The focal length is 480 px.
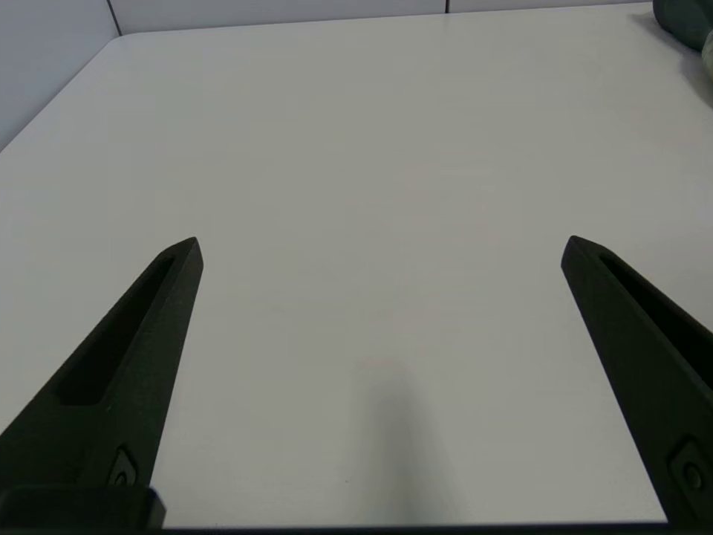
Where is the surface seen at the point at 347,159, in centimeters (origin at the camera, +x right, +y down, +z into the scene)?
(-0.7, -7.9, 35.2)

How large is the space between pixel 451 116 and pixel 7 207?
337mm

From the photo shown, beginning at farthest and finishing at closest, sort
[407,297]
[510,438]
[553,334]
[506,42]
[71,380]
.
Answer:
[506,42] > [407,297] > [553,334] > [510,438] > [71,380]

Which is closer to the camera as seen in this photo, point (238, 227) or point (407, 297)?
point (407, 297)

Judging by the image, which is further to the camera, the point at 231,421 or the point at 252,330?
the point at 252,330

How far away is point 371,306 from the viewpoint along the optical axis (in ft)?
0.798

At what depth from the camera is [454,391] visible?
0.205 meters

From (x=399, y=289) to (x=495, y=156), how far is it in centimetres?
15.0

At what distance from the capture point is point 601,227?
0.281 meters

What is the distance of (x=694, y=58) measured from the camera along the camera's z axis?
45.4 centimetres

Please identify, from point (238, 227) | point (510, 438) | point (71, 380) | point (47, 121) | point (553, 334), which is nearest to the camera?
point (71, 380)

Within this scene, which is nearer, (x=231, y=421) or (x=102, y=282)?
(x=231, y=421)

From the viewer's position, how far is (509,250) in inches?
10.61

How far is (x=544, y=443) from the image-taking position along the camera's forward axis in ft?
0.607

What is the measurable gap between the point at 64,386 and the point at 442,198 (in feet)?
0.862

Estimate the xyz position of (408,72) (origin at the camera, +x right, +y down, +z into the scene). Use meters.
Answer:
(0.050, -0.188, 0.465)

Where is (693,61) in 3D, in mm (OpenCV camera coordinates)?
(315, -193, 449)

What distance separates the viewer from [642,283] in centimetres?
9.8

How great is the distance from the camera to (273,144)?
0.374 metres

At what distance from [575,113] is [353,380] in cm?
30.5

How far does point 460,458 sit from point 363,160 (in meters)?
0.227

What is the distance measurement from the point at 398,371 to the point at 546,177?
0.187 m

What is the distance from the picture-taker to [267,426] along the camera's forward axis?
0.197 metres
